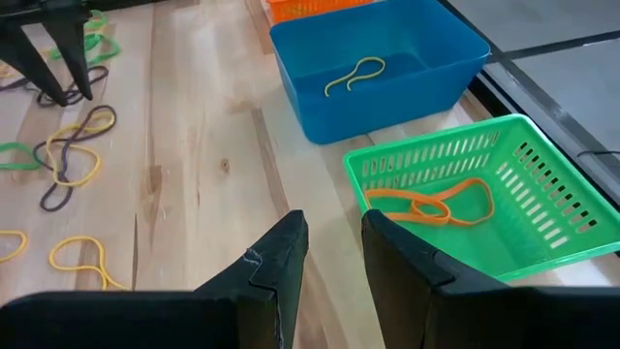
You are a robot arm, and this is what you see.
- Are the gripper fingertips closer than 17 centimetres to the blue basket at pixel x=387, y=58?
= no
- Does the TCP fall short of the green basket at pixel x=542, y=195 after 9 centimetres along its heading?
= yes
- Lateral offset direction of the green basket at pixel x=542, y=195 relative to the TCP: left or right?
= right
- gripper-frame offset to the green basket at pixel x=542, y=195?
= 16.5 centimetres right, then 4.4 centimetres down, then 11.7 centimetres forward
